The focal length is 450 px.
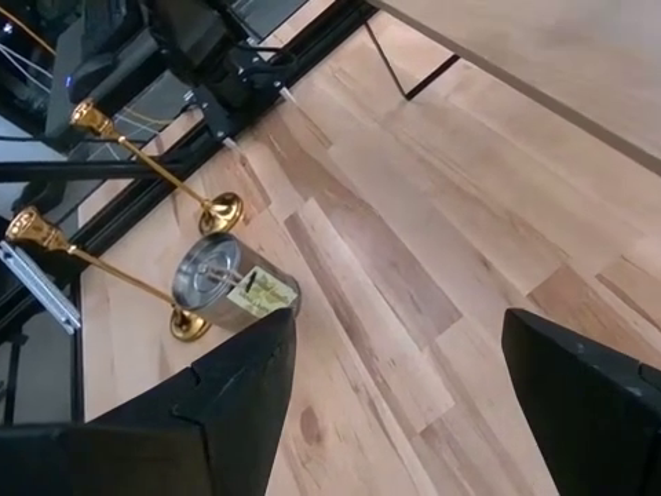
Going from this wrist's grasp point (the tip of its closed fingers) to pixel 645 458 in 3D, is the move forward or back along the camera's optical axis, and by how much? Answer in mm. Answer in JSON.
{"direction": "back", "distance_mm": 50}

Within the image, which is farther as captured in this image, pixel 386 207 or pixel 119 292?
pixel 119 292

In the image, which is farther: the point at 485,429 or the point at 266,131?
the point at 266,131

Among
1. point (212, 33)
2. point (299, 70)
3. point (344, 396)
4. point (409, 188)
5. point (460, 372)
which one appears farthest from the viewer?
point (299, 70)

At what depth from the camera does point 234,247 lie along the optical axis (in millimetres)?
385

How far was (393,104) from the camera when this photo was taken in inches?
20.24

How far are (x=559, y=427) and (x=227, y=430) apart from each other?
0.193 ft

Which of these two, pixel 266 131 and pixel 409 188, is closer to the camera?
pixel 409 188

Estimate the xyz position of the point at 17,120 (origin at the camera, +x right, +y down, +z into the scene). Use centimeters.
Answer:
(-219.6, -89.7, 329.5)

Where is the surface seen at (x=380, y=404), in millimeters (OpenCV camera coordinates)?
(39, 121, 342)

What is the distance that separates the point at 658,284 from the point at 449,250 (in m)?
0.15

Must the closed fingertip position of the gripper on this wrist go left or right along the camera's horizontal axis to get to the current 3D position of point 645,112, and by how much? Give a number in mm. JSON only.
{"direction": "right", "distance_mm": 118}

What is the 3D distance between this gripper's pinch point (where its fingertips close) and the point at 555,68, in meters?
0.19

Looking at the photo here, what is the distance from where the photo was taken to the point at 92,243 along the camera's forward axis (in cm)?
70.8

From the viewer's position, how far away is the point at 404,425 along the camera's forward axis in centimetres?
32.4

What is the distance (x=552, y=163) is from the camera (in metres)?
0.36

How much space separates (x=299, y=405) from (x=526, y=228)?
240 mm

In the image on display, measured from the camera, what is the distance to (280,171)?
0.56 meters

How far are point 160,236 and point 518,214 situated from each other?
1.585ft

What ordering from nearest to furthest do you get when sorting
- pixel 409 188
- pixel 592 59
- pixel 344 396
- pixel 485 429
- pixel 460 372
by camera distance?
pixel 592 59 → pixel 485 429 → pixel 460 372 → pixel 344 396 → pixel 409 188

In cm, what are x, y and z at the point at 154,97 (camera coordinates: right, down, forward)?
(-35.2, -30.5, 92.7)

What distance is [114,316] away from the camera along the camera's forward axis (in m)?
0.60

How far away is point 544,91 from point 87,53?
3.351 feet

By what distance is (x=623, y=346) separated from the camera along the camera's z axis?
0.891 ft

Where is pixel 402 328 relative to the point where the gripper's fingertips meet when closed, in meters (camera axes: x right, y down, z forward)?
(0.041, 0.048, 0.256)

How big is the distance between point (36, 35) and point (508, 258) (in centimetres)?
386.0

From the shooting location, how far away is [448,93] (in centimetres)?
47.4
